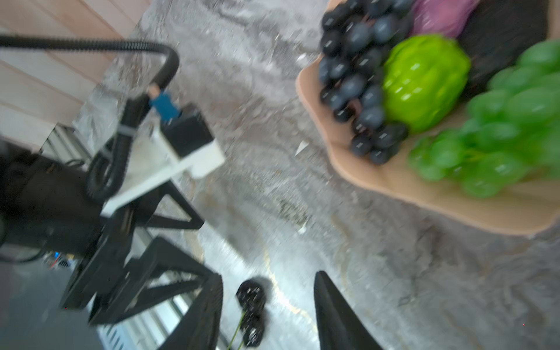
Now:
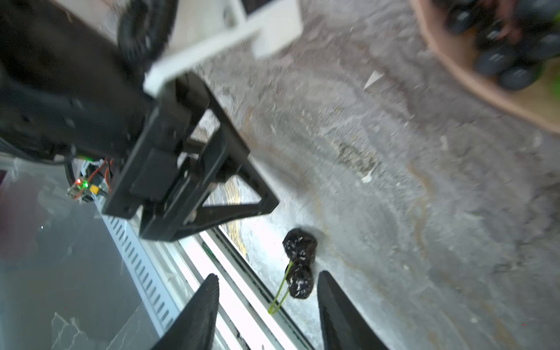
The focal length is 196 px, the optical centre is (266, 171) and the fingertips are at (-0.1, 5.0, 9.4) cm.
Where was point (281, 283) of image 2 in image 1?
[235, 331]
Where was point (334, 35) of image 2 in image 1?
[272, 113]
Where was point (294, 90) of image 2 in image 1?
[244, 156]
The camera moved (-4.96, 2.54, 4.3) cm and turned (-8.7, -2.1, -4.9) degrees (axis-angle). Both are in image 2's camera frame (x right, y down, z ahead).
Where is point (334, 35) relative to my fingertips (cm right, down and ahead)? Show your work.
Same point in image 1: (272, 113)
Lens distortion: small
Without the rotation = (272, 113) rotated by (8.7, 2.1, 4.9) degrees = (286, 80)
Shift in x = 286 - 334 = -48 px
Pixels from centre = 286 - 266 = 20 px
Depth = (focal length * move right - pixels from centre * move ahead) / shift = (196 * (-4.96) - 20 * 4.3) / (-48) = (-972.16 - 86) / (-48) = -1058.16 / (-48) = 22.0 cm
Right of the camera: about 7.8 cm
Down from the camera: about -14.3 cm
Offset = (right, down, depth) - fingertips = (7.8, -14.3, 22.0) - (-0.1, 5.0, 9.4) = (7.9, -19.3, 12.6) cm
Would closing now pinch that exact spot? no
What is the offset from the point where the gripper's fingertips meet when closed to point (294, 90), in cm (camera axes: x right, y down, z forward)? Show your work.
Same point in image 1: (244, 156)
Lens distortion: small
Without the rotation = (244, 156) rotated by (8.7, 2.1, 4.9) degrees = (253, 124)
Shift in x = 253 - 294 = -41 px
Pixels from centre = 253 - 266 = -13 px
Depth = (focal length * move right - pixels from centre * move ahead) / shift = (196 * (-4.96) - (-13) * 4.3) / (-41) = (-972.16 - (-55.9)) / (-41) = -916.26 / (-41) = 22.3 cm
Right of the camera: about 3.1 cm
Down from the camera: about -8.7 cm
Offset = (right, down, depth) - fingertips = (3.1, -8.7, 22.3) - (-0.1, 5.0, 9.4) = (3.2, -13.7, 12.9) cm
Would closing now pinch that exact spot? no
